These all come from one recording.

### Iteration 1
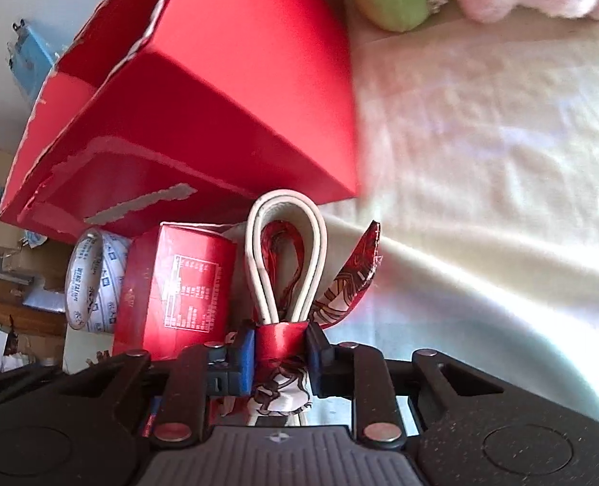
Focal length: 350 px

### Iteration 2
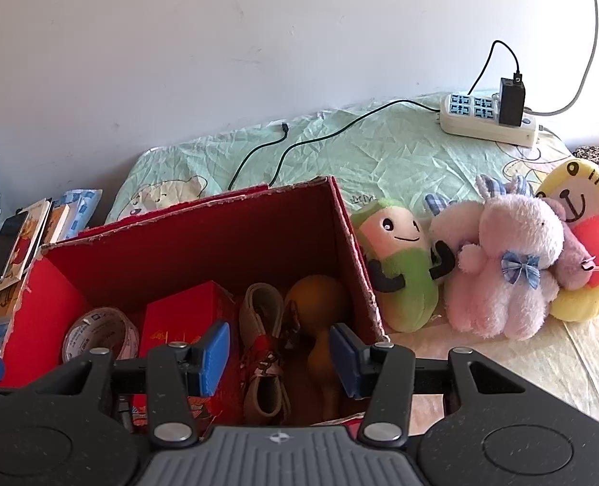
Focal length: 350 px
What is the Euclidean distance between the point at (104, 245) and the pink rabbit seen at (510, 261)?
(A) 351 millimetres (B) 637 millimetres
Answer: A
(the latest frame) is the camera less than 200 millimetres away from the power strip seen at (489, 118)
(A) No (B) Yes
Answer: A
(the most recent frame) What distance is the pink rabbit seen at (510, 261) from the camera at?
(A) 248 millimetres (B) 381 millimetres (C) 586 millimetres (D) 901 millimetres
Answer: A
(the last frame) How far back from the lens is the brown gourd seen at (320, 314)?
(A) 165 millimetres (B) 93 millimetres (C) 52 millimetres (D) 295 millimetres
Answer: D
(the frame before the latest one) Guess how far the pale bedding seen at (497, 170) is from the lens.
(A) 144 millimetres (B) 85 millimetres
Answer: A
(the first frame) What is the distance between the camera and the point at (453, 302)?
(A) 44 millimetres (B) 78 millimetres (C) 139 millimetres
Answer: C
